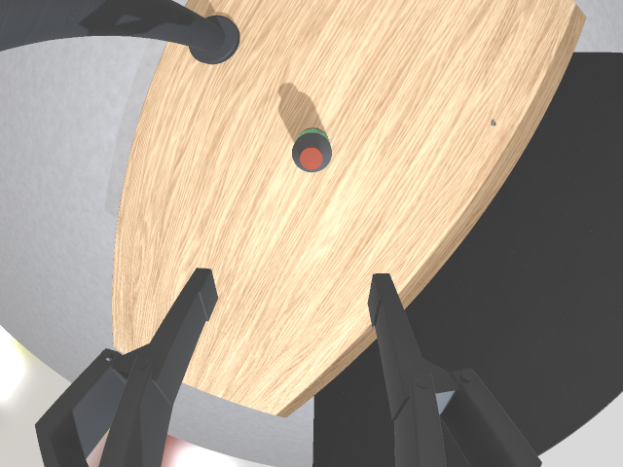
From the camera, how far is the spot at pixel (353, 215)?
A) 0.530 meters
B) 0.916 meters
A
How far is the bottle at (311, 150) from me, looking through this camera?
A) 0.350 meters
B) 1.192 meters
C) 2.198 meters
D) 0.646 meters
A
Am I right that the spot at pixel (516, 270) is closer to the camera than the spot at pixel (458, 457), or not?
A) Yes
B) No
B
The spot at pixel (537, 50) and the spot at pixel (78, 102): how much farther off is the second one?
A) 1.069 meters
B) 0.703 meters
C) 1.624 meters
B
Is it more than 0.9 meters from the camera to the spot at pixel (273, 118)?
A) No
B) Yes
A
